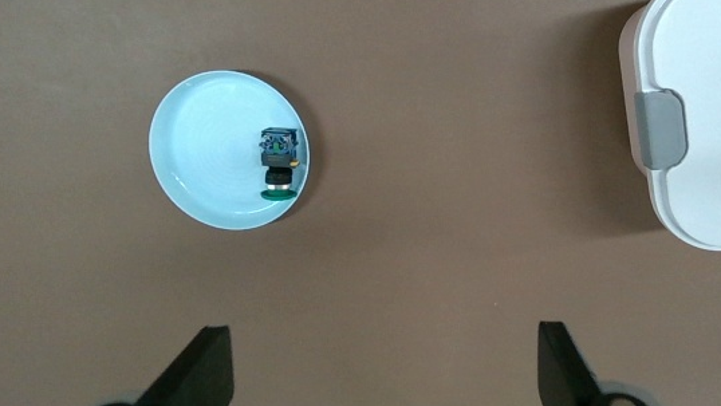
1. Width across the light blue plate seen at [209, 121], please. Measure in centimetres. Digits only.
18.6
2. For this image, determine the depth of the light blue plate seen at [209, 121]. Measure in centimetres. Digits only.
59.7
